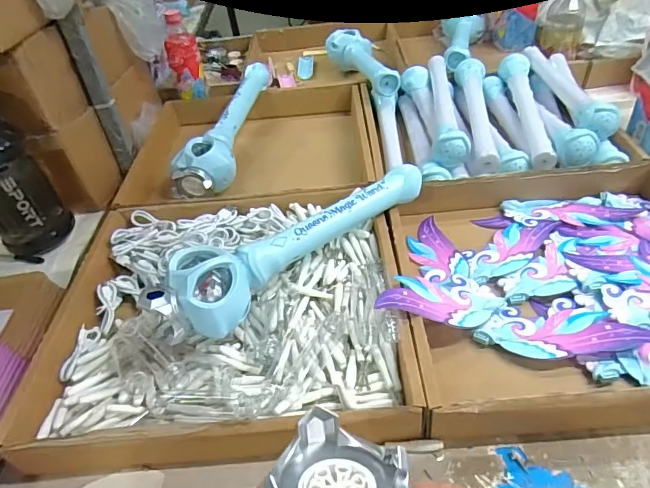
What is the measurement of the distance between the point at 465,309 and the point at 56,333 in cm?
44.2

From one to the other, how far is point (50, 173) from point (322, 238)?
1.407ft

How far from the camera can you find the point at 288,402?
1.418ft

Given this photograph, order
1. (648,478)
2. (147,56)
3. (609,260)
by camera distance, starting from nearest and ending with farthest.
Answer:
(648,478)
(609,260)
(147,56)

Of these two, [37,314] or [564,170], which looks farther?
[564,170]

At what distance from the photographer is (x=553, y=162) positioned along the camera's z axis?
0.650 metres

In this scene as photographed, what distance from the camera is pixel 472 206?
2.134 ft

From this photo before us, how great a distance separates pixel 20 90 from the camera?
61.0 centimetres

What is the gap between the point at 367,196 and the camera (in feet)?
1.882

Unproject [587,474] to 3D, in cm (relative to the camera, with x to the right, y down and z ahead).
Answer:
(22.3, 19.6, 39.0)

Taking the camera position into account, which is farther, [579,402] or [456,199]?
[456,199]

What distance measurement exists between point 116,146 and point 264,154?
0.798ft

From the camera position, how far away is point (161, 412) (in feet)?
1.476

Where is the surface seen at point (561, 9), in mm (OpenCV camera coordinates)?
(442, -437, 857)

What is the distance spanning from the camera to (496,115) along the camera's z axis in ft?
2.713

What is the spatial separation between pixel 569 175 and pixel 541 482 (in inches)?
16.66

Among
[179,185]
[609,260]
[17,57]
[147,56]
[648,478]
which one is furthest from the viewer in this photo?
[147,56]

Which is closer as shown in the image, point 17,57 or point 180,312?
point 180,312

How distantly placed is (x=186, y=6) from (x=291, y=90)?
2.696 feet

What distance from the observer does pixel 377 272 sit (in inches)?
21.67

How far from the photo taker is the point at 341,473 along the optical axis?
23.2 centimetres

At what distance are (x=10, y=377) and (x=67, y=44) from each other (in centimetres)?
45.1

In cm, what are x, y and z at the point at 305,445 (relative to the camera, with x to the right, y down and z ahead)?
(-1.1, 10.8, 25.0)
